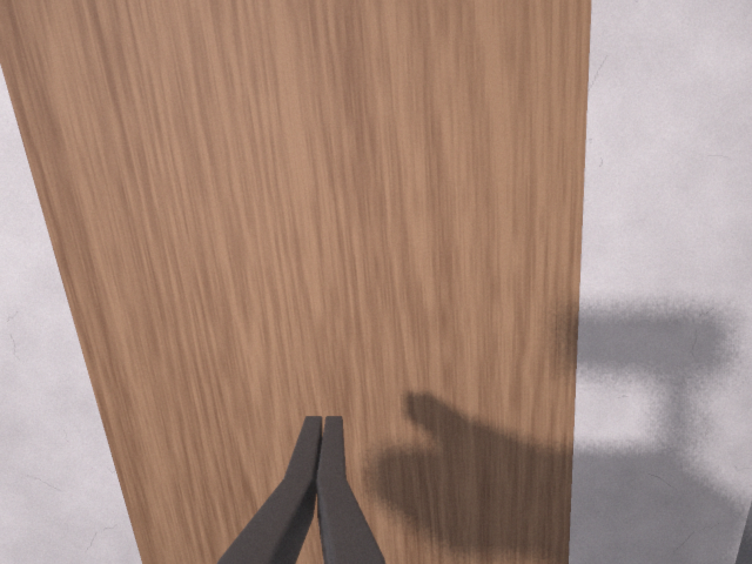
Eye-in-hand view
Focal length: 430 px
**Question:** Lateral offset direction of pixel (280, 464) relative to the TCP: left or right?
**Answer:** left

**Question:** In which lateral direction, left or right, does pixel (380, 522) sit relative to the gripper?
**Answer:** right

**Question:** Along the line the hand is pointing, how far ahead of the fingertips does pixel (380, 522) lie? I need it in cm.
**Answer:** 6.8 cm

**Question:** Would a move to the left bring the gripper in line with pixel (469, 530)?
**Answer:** nope

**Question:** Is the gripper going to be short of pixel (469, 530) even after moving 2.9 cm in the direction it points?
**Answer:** yep

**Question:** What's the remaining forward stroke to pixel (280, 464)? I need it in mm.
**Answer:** 70 mm

